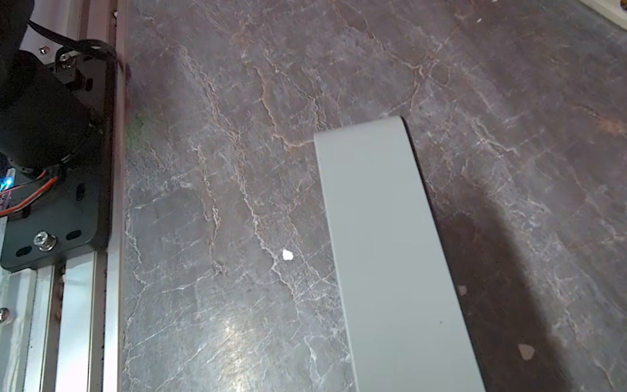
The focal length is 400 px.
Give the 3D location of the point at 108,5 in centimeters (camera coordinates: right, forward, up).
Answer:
(-20.5, 48.5, 18.2)

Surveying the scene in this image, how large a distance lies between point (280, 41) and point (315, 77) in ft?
0.19

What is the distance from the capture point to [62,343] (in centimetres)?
28.9

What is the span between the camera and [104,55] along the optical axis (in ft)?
1.36

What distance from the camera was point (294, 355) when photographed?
24.2cm

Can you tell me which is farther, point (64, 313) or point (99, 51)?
point (99, 51)

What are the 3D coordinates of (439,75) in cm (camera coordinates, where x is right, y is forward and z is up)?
(10.5, 32.5, 9.1)

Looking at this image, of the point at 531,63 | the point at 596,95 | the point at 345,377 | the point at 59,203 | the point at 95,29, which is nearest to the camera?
the point at 345,377

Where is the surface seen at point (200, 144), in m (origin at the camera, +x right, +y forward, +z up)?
(-0.085, 0.348, 0.036)

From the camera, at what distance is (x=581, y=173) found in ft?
0.82

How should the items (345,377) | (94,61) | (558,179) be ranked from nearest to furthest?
1. (345,377)
2. (558,179)
3. (94,61)

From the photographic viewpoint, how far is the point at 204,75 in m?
0.39

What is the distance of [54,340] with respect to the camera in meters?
0.29

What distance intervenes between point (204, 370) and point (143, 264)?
89mm

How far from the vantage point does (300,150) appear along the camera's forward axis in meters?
0.32

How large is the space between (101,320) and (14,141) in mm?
133

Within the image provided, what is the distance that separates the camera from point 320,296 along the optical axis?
0.838 ft

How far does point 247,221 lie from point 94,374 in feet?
0.41

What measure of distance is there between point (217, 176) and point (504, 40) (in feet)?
0.84

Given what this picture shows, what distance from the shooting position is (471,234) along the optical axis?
0.25 m

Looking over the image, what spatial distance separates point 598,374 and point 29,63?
15.96 inches

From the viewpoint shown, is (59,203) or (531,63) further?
(59,203)

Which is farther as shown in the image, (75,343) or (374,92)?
(374,92)
